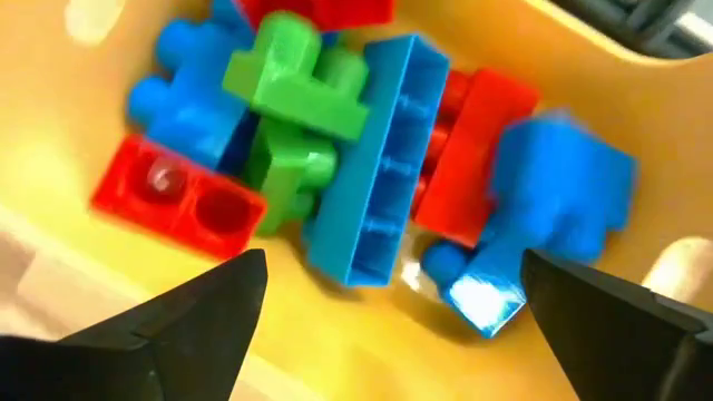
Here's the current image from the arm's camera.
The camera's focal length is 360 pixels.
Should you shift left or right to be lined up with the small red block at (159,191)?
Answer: Hmm, left.
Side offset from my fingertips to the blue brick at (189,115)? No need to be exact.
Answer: Looks like 0.09 m to the left.
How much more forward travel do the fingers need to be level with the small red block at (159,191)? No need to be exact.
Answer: 0.06 m more.
